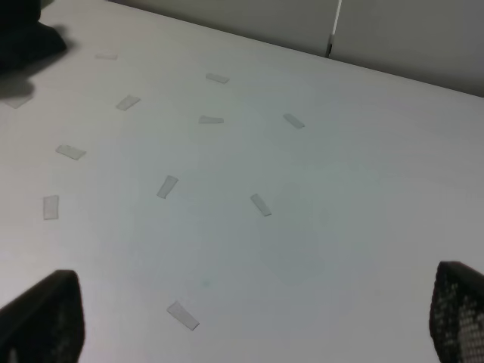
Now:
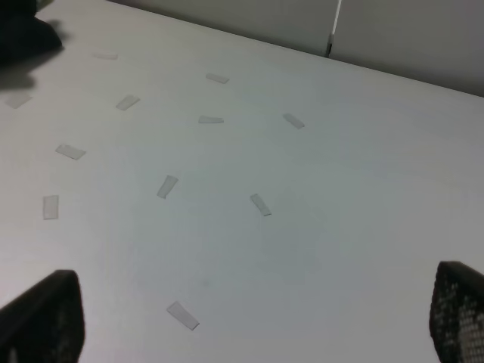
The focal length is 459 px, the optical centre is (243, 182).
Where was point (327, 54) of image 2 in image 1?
[327, 55]
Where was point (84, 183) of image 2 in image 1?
[84, 183]
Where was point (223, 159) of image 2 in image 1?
[223, 159]
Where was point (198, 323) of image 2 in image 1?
[198, 323]
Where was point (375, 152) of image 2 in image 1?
[375, 152]
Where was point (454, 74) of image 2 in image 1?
[454, 74]
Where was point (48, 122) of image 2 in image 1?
[48, 122]
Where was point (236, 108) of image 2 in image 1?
[236, 108]
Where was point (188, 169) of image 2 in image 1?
[188, 169]
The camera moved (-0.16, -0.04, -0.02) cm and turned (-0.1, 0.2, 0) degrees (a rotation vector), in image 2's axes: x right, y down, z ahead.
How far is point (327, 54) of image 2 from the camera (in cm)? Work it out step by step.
In image 1: (327, 55)
Lens distortion: small
Corrected for the turn = (327, 55) rotated by (0.1, -0.2, 0) degrees = (325, 54)
Disparity in x = 325 - 327 = -2 px, too small to triangulate
Depth ≈ 70.0 cm
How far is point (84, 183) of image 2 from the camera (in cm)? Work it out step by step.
In image 1: (84, 183)
Lens distortion: small
Corrected for the turn = (84, 183) rotated by (0.1, -0.2, 0) degrees = (82, 182)
Disparity in x = 82 - 84 = -2 px, too small to triangulate
Depth ≈ 49.4 cm
